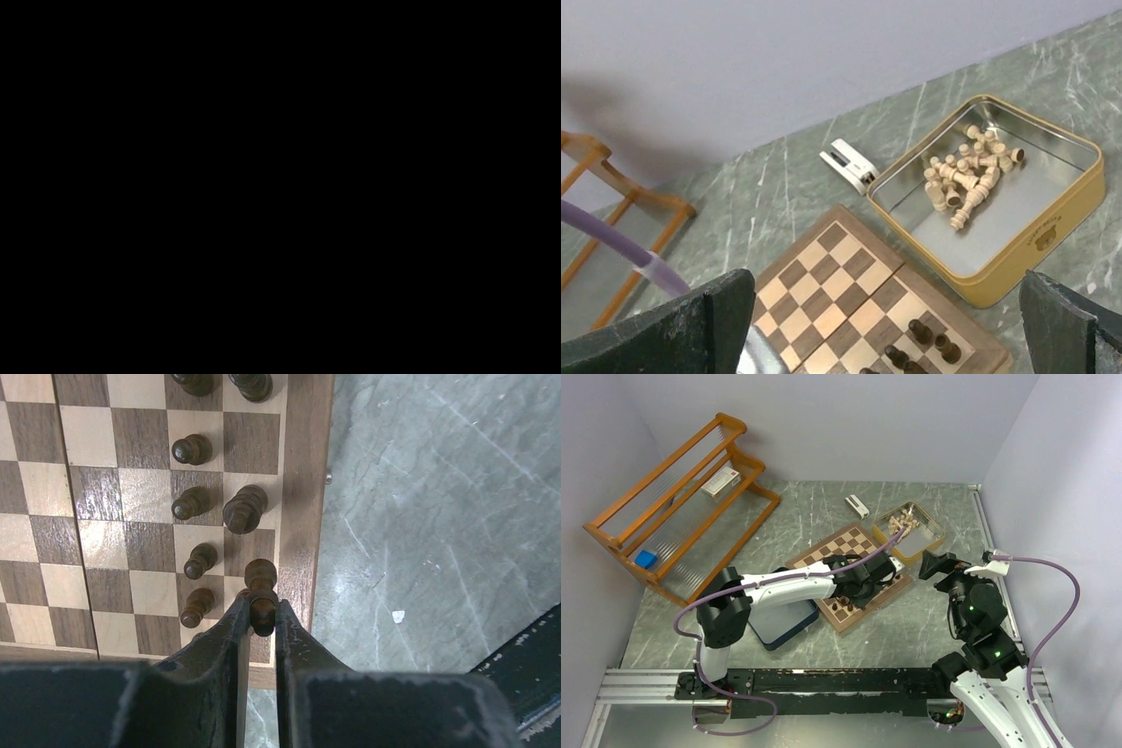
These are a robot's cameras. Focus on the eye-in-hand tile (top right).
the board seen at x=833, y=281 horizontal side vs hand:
left
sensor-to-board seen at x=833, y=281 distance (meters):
0.498
